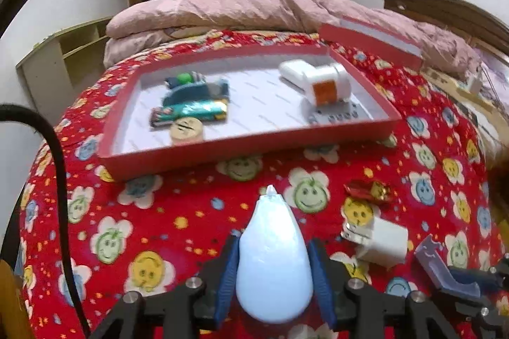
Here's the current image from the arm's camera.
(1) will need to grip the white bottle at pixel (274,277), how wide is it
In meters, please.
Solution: 0.036
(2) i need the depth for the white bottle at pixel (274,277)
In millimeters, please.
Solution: 102
